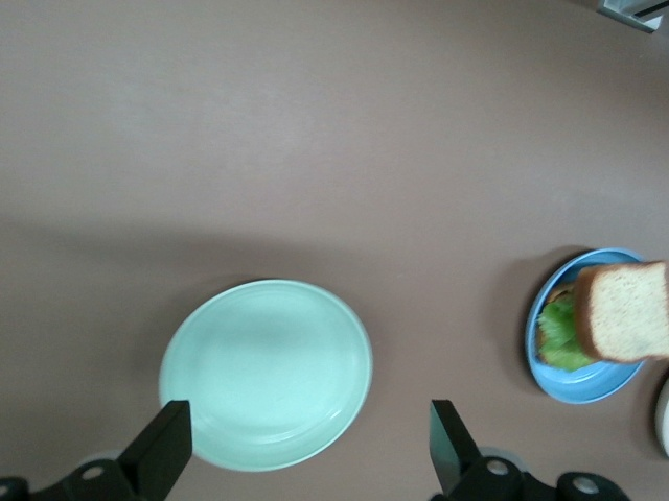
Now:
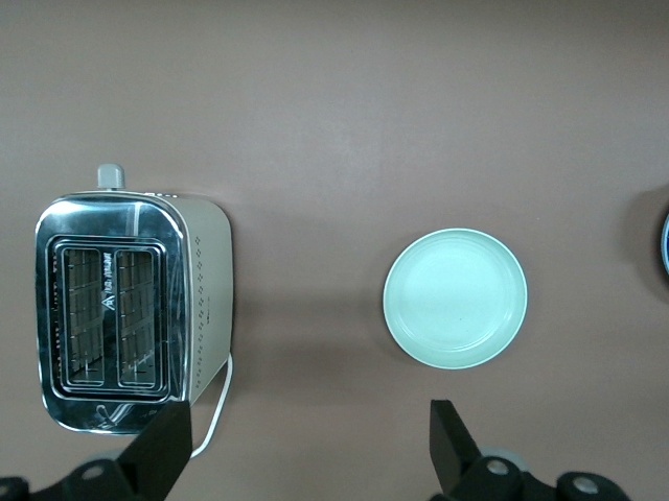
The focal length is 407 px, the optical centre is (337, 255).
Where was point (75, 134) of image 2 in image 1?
out of view
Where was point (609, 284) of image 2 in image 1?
[466, 364]
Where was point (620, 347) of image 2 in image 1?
hidden
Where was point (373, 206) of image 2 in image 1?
[168, 227]
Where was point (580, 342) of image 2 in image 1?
[423, 431]
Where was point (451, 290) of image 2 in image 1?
[270, 361]
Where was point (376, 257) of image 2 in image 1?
[164, 304]
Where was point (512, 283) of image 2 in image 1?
[354, 358]
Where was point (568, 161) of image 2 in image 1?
[446, 207]
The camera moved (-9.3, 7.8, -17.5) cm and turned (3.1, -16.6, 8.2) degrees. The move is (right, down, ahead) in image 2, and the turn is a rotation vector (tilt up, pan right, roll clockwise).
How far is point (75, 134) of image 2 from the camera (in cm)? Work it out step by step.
Same point in image 1: out of view, so can't triangulate
Estimated depth ≈ 55.8 cm
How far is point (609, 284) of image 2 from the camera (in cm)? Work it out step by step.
Same point in image 1: (466, 364)
Lens distortion: small
Corrected for the turn = (466, 364) rotated by (-3.1, 16.6, -8.2) degrees = (637, 375)
Disparity in y = 375 - 284 = 91 px
Pixels from centre = 375 - 255 = 120 px
Depth = (focal length * move down - pixels from centre * move ahead) / disparity = (407 * 7.8 - 120 * (-17.5)) / 91 = (3174.6 - (-2100)) / 91 = 5274.6 / 91 = 58.0 cm
